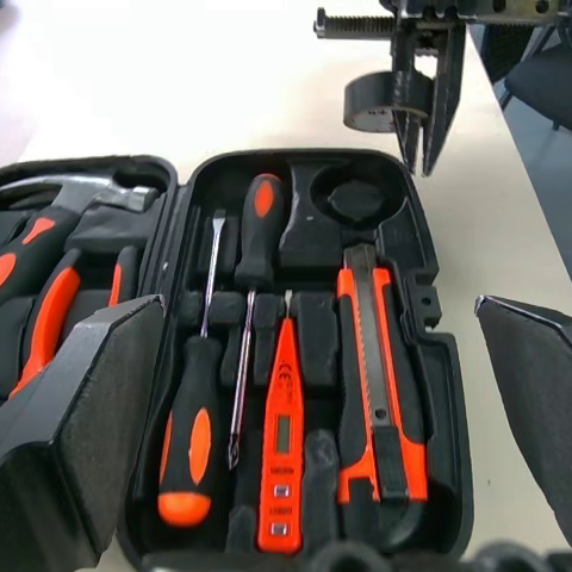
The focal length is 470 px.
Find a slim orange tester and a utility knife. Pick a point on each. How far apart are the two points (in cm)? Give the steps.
Slim orange tester: pixel (281, 453), depth ≈ 20.1 cm
Utility knife: pixel (374, 392), depth ≈ 21.5 cm
Gap across the image ≈ 4.8 cm
Depth gap = 21.5 − 20.1 = 1.4 cm
Distance = √(gap across the image² + depth gap²) = √(4.8² + 1.4²) = 5.0 cm
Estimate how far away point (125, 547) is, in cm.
18.3
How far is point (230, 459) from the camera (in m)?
0.20
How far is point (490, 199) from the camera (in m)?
0.32
